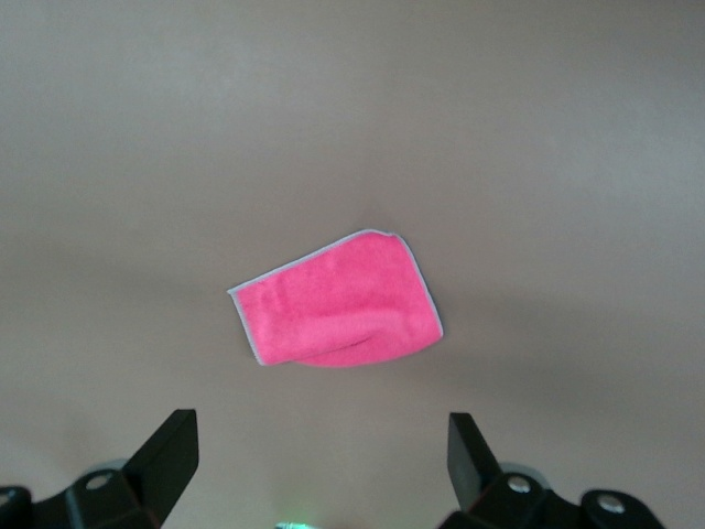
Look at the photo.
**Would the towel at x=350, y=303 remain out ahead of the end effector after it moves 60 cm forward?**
no

